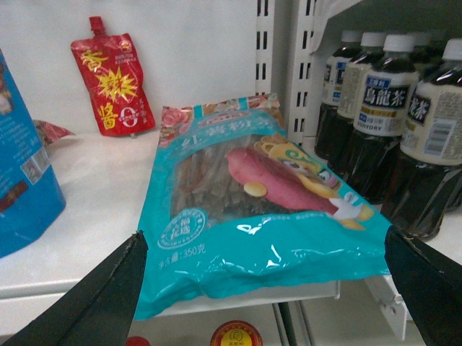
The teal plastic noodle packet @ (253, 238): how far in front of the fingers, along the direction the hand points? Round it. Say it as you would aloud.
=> Nine centimetres
